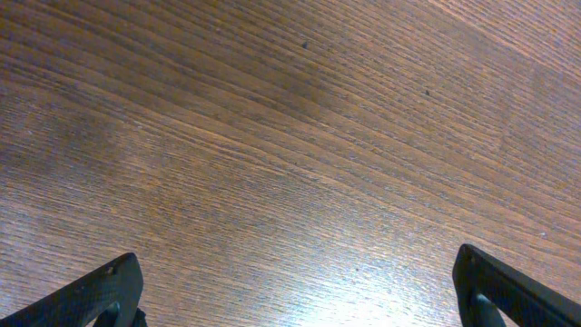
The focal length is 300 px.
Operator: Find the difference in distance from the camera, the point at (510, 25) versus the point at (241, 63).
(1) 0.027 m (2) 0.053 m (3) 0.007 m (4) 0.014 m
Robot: (1)
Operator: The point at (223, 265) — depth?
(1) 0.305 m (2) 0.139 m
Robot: (2)
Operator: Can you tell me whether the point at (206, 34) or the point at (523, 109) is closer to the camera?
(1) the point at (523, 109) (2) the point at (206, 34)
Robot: (2)
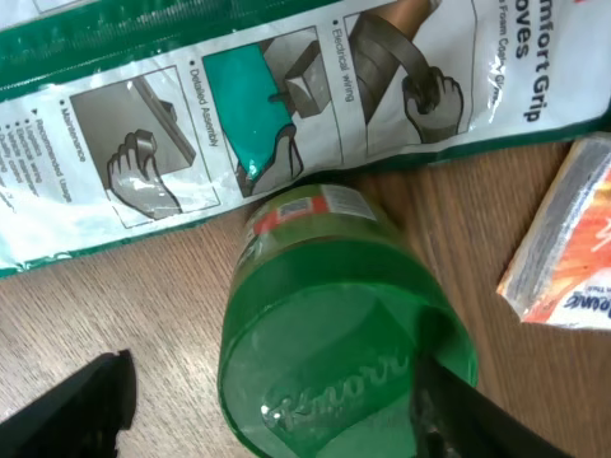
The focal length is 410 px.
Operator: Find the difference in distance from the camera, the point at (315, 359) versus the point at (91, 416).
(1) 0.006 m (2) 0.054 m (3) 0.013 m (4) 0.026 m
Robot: (4)
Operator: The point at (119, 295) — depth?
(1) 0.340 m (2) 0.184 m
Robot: (2)
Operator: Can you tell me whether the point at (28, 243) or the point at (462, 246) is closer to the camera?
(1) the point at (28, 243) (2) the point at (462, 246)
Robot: (1)
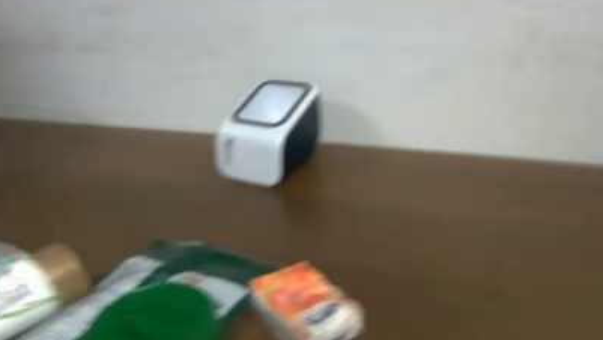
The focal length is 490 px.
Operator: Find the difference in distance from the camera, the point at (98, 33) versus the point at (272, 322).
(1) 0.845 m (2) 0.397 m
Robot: (2)
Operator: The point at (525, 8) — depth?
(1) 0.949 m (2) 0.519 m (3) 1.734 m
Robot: (2)
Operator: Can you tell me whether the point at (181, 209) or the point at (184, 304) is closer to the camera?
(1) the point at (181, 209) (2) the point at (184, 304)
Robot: (2)
